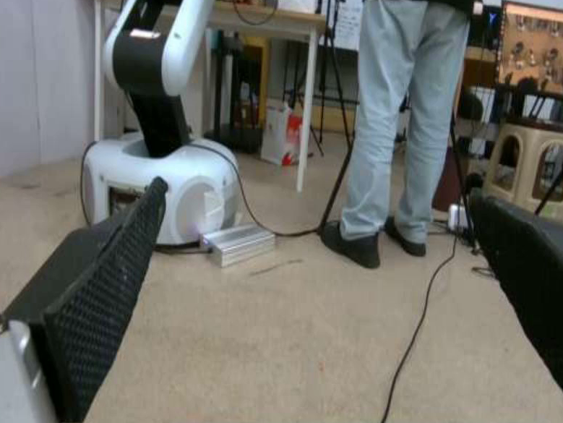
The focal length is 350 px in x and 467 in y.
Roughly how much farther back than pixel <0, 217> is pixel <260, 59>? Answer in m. 2.07 m
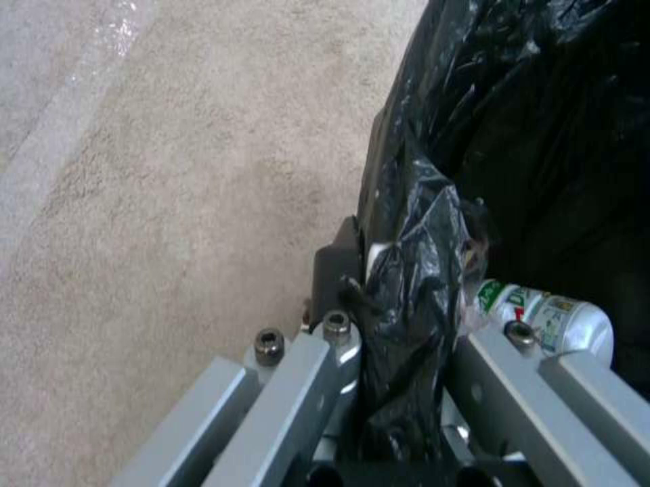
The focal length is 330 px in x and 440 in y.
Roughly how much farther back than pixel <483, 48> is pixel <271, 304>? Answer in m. 0.19 m
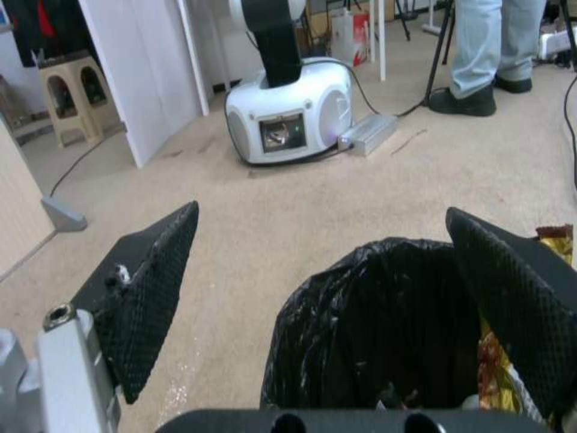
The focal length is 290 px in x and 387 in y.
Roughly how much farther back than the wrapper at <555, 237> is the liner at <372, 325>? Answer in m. 0.07 m
